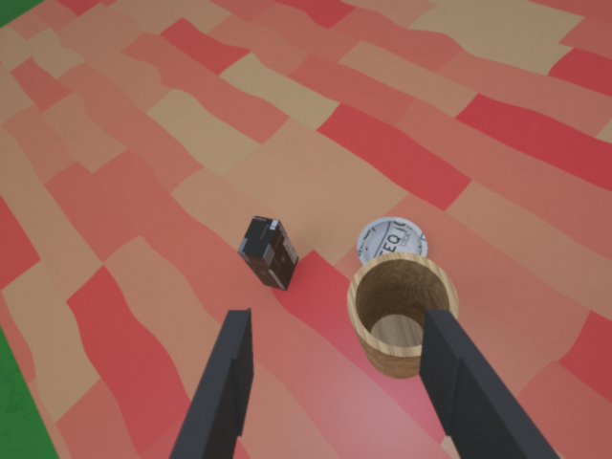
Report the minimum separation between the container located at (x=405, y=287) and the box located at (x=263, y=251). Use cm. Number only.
7.4
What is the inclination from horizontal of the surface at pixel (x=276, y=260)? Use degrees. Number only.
90
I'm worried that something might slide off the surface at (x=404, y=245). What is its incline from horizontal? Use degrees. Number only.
0
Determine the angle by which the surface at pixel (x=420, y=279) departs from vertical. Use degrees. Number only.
1
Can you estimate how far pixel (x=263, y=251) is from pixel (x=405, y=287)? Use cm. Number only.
10.4
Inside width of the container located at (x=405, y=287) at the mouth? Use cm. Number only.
4.9
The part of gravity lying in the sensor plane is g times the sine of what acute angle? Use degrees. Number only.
31
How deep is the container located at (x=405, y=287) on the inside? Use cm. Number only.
10.2
